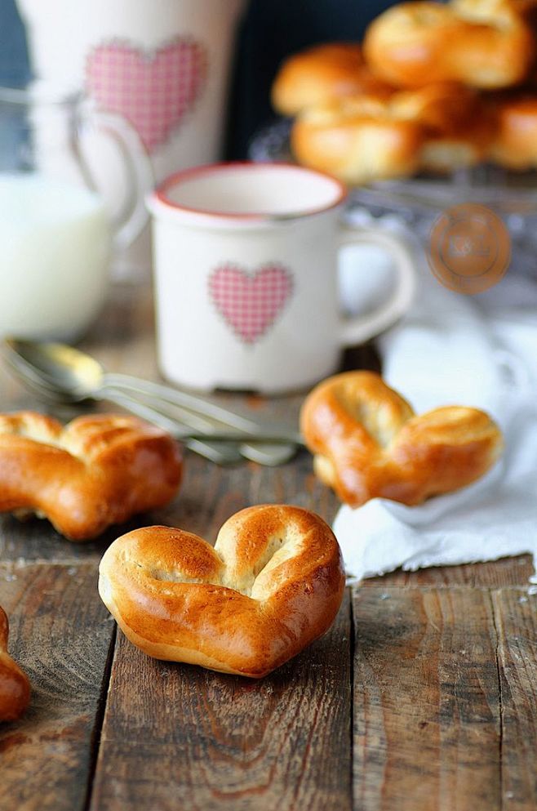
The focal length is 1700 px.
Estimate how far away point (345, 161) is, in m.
0.888
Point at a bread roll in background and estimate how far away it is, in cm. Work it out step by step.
Pixel: (323, 77)
Endpoints: (272, 89), (368, 68)
Span in pixels = √((368 - 272)² + (89 - 68)²) = 98 px
True span ≈ 5.5 cm
Depth = focal length × true span / span in pixels = 1700 × 5.5 / 98 = 95.4 cm
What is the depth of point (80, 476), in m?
0.694
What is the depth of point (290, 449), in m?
0.777
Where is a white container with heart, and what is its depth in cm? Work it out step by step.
Pixel: (259, 278)
Endpoints: (148, 207), (371, 336)
Span in pixels = √((371 - 148)² + (336 - 207)²) = 258 px
True span ≈ 12.6 cm
Depth = focal length × true span / span in pixels = 1700 × 12.6 / 258 = 83.0 cm
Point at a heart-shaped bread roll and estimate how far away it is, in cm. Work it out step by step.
Pixel: (226, 588)
Endpoints: (104, 600), (343, 578)
Span in pixels = √((343 - 104)² + (600 - 578)²) = 240 px
True span ≈ 8.9 cm
Depth = focal length × true span / span in pixels = 1700 × 8.9 / 240 = 63.0 cm
